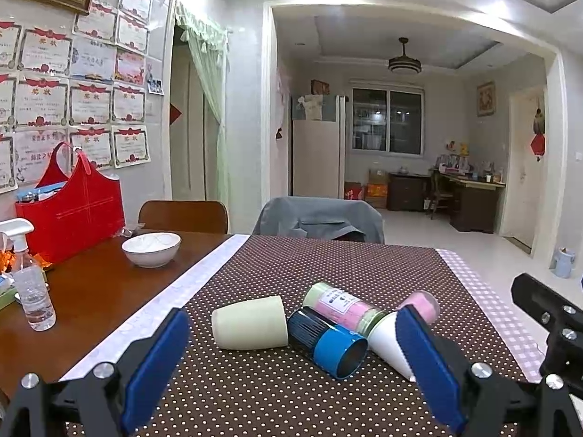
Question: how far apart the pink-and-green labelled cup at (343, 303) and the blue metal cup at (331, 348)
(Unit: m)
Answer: 0.099

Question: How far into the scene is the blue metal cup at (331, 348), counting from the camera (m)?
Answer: 0.342

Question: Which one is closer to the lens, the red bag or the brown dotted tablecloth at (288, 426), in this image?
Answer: brown dotted tablecloth

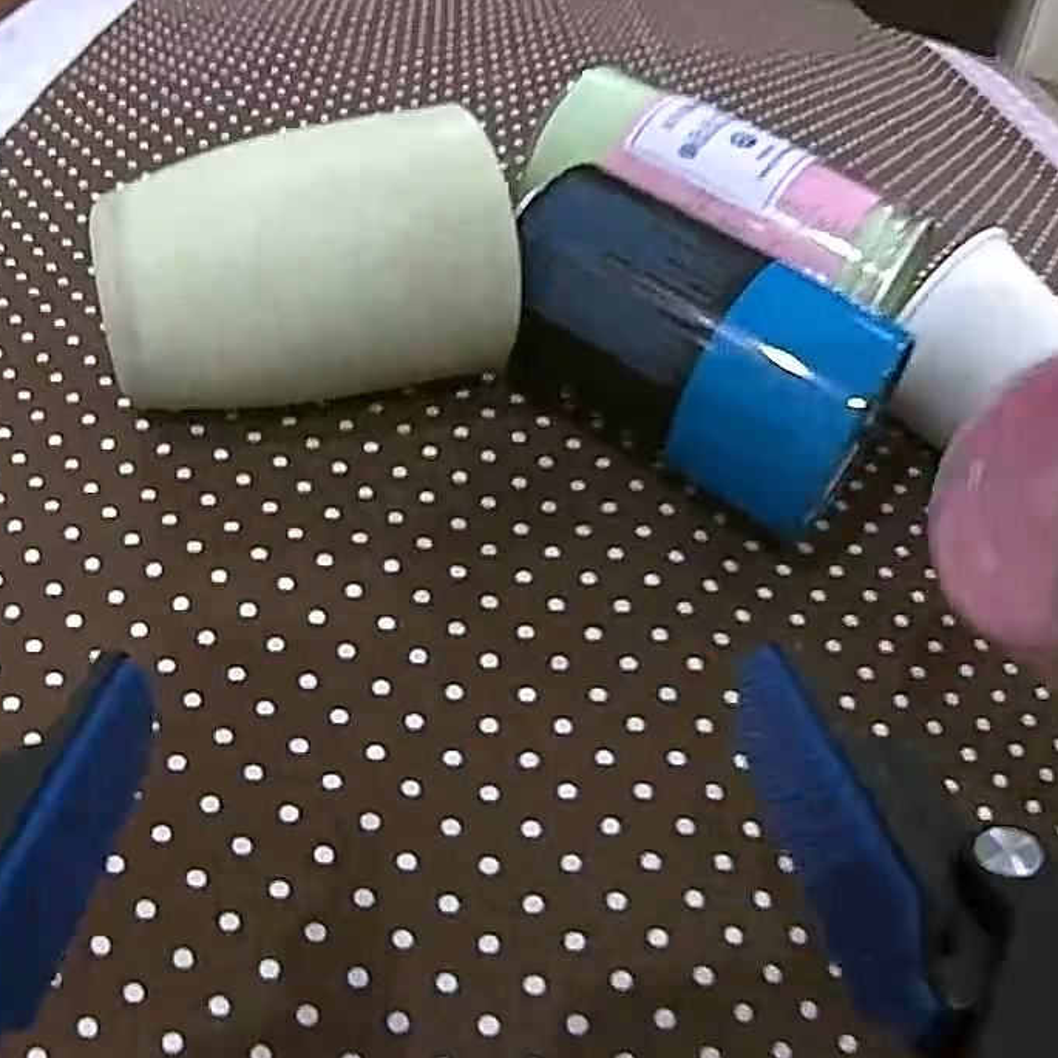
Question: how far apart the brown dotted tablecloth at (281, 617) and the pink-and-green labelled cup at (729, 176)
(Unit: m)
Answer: 0.188

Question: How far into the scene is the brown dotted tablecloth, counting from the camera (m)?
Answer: 0.215

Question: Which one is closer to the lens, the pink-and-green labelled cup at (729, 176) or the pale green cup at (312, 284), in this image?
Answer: pale green cup

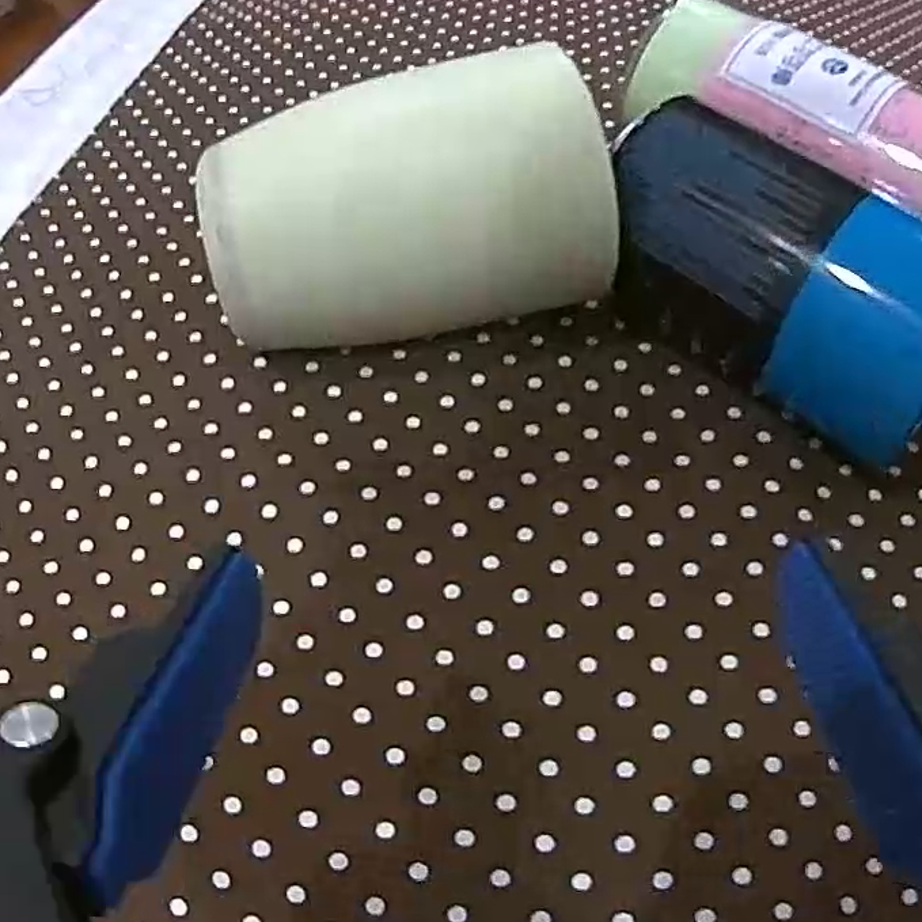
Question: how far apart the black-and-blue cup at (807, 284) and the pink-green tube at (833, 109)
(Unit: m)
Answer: 0.083

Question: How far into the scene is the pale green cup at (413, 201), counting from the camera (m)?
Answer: 0.206

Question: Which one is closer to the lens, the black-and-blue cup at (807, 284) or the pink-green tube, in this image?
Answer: black-and-blue cup

